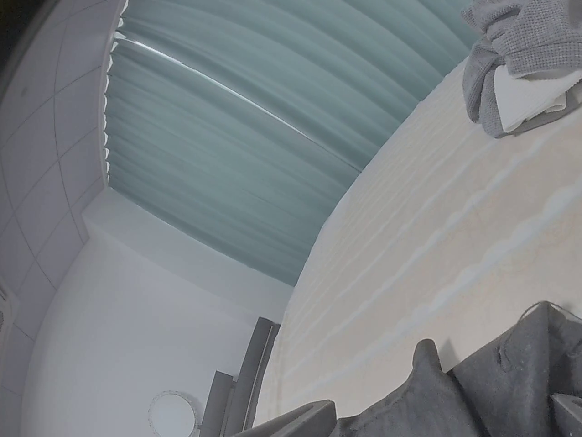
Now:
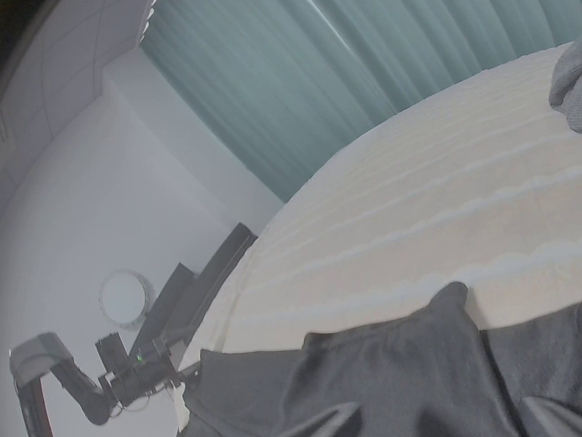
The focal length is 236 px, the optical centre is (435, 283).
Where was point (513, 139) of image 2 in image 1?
[451, 166]
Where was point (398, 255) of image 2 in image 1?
[393, 300]
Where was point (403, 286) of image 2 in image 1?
[402, 323]
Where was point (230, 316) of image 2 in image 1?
[279, 400]
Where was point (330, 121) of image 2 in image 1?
[306, 199]
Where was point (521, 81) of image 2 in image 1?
[448, 103]
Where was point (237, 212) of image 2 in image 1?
[254, 308]
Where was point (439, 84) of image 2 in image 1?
[387, 129]
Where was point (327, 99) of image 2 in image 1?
[297, 181]
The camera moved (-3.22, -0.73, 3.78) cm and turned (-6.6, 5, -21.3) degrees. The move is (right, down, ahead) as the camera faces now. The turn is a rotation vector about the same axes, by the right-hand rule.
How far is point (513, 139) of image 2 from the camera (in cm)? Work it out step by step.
Match in image 1: (451, 166)
Lens distortion: too large to triangulate
Depth by eye ≈ 24.1 cm
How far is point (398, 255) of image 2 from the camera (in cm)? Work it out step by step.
Match in image 1: (393, 300)
Lens distortion: small
With the camera's turn undone = (393, 300) rotated by (6.6, -5, 21.3) degrees = (373, 253)
Disparity in x = 373 − 398 = -25 px
Pixels from centre = 373 − 435 = -62 px
Depth = (focal length × move right − pixels from centre × move ahead) ÷ disparity = (236 × (-3.22) − (-62) × 3.78) ÷ (-25) = (-759.92 − (-234.36)) ÷ (-25) = -525.56 ÷ (-25) = 21.0 cm
